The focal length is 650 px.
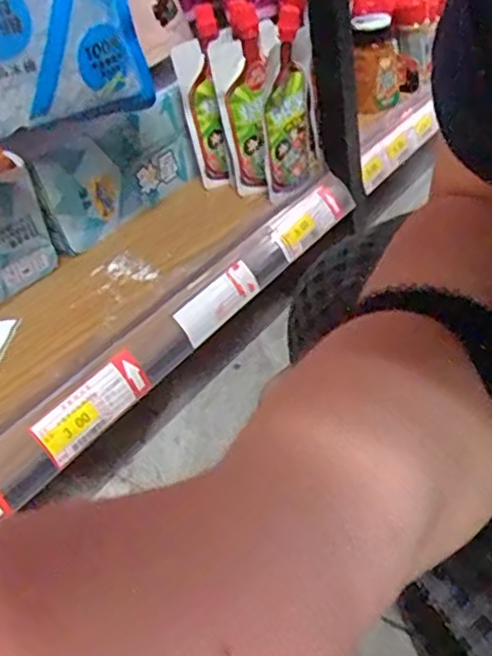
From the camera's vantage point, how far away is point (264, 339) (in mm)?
677

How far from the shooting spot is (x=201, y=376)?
0.666 meters

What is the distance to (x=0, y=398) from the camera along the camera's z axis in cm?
48.6

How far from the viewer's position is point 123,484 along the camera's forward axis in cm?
56.5

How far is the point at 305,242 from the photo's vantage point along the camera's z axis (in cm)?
65.3

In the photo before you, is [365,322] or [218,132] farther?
[218,132]

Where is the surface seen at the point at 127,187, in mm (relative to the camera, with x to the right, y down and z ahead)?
(-119, -143, 661)

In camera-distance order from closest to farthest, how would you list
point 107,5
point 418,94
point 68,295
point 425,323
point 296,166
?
point 425,323 < point 107,5 < point 68,295 < point 296,166 < point 418,94

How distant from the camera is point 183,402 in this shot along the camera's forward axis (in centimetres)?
63.2

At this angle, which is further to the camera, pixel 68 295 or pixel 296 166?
pixel 296 166

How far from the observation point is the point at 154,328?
0.534 m

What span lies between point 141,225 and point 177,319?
0.560 ft

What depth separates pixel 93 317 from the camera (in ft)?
1.799

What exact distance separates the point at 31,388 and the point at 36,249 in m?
0.167

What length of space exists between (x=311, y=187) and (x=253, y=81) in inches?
4.75

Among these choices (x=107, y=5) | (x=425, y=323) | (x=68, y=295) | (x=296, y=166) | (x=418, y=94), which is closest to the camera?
(x=425, y=323)

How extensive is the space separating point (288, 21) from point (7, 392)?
39.6 centimetres

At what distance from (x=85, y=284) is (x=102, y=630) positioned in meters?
0.529

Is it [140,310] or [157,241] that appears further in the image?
[157,241]

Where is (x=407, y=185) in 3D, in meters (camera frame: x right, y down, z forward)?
(0.220, -0.194, 0.872)

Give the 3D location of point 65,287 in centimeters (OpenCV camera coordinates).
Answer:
(-16.2, -3.7, 59.7)

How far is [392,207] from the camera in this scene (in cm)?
86.6

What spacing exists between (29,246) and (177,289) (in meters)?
0.145
